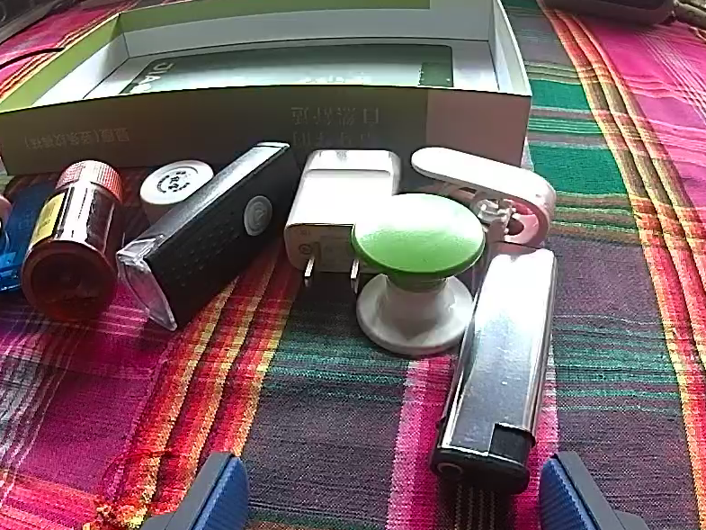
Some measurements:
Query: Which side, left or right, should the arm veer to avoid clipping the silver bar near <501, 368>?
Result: Left.
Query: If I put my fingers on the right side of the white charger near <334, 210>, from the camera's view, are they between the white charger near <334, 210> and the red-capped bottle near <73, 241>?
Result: No.
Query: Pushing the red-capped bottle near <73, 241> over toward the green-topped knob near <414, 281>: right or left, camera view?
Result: Right.
